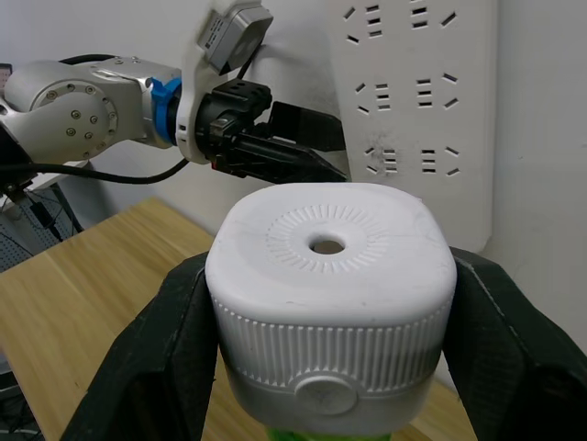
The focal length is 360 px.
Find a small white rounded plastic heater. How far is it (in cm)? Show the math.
Pixel: (331, 277)
Endpoints: (215, 310), (449, 310)
Size in the image = 449 − 215 = 234 px
Physical size ≈ 4.7 cm
Distance = focal length × physical size / size in the image = 360 × 4.7 / 234 = 7.2 cm
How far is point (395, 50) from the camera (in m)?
0.191
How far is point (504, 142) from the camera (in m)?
0.209
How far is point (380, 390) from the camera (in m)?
0.072
